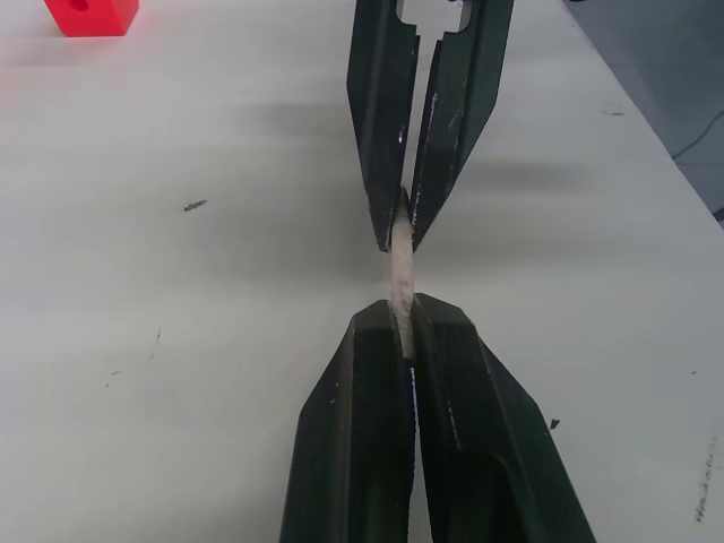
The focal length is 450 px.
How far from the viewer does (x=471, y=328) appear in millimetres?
77

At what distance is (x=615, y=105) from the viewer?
17.8 centimetres

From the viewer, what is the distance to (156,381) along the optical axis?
111 mm

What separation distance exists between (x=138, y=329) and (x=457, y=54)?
0.11 metres

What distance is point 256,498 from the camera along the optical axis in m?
0.10

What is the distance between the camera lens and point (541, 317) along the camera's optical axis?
0.12 meters

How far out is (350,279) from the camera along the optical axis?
0.12m

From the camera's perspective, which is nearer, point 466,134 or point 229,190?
point 466,134

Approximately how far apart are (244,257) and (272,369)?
3.7 centimetres

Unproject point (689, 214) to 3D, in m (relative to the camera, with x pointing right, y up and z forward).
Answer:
(0.107, 0.018, 0.144)

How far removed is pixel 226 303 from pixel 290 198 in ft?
0.14

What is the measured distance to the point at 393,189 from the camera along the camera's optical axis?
0.11 meters

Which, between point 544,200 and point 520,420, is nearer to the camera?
point 520,420

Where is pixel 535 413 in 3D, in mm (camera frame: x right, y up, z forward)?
(25, -21, 65)

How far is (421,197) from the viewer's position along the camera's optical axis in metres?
0.10

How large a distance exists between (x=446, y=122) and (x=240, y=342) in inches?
2.93

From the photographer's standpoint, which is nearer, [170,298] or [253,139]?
[170,298]

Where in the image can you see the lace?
(399,263)
